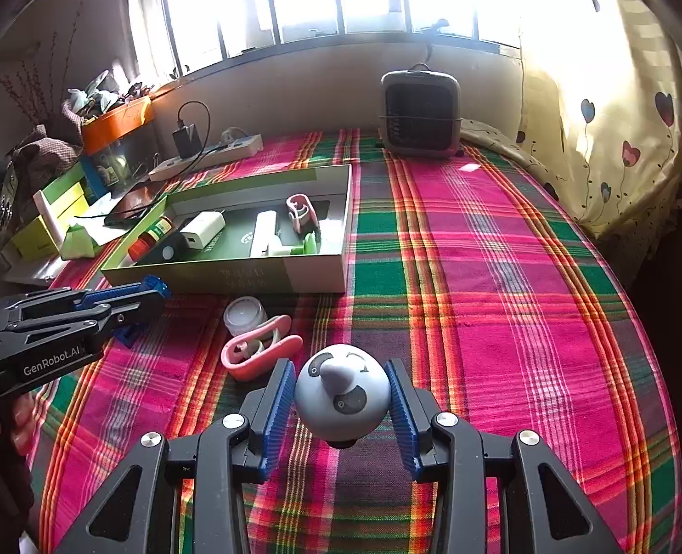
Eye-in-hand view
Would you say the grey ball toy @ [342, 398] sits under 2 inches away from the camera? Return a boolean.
False

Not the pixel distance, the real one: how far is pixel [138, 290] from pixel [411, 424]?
7 inches

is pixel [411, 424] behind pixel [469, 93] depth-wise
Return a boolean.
False

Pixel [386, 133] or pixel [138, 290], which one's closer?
Pixel [138, 290]

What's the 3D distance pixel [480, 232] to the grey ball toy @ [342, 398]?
8 inches

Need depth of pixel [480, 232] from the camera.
9 inches

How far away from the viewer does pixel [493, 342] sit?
6 inches

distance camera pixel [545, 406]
5 inches

